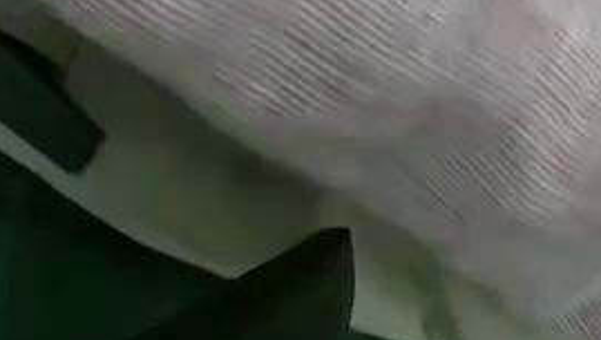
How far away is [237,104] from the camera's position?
0.093 m

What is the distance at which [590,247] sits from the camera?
0.337ft

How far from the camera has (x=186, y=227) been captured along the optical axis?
124 millimetres

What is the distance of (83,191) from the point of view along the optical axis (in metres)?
0.120

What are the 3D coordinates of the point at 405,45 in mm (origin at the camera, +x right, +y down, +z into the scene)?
(13, -15, 87)

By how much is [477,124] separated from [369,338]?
0.077 m

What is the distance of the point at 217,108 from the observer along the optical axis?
0.310 ft

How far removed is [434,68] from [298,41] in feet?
0.056

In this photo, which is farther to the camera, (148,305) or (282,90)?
(148,305)

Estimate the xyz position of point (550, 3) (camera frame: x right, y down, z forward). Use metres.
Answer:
(0.033, -0.023, 0.092)

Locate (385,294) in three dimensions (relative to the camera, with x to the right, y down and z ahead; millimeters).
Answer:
(16, 23, 136)

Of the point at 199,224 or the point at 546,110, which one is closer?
the point at 546,110

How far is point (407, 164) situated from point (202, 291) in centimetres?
6.5

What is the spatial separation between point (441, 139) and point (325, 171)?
0.67 inches

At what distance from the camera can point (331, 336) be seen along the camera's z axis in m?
0.098

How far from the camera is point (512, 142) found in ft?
0.308

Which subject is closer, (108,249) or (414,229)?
(414,229)

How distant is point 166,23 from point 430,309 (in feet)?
0.258

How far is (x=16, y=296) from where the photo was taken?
14.1 cm

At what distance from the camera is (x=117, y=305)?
0.144 meters
